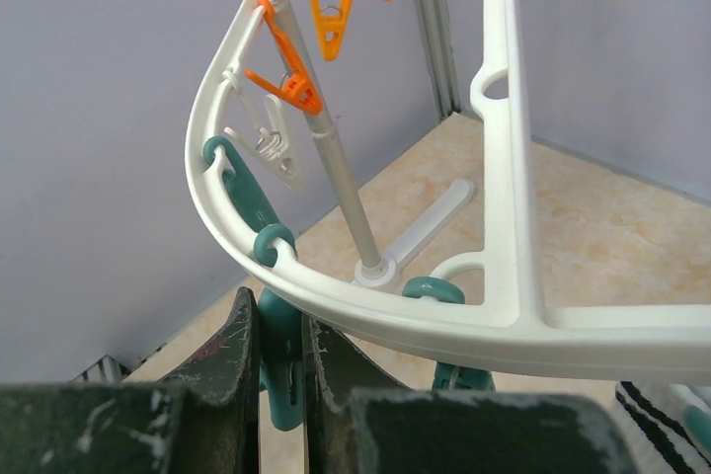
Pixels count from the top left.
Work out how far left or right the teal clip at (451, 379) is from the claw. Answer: right 4 centimetres
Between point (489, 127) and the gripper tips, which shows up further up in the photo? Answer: point (489, 127)
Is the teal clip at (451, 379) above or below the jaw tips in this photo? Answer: below
